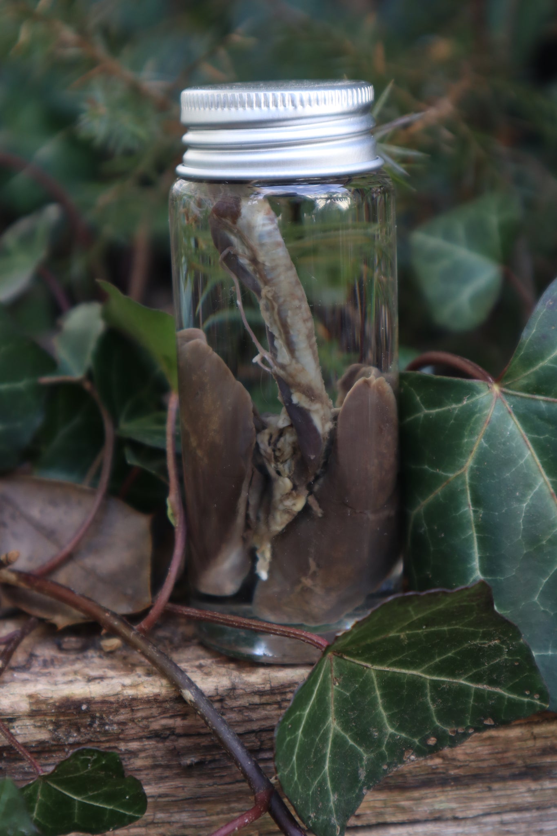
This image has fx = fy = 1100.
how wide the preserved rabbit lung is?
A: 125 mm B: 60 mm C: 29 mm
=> C
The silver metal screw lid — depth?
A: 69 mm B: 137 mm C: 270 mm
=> B
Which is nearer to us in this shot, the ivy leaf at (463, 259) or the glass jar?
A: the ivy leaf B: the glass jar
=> B
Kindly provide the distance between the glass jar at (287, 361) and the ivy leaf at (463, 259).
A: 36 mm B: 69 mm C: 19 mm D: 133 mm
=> B
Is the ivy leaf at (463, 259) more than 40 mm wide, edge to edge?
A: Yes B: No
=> B
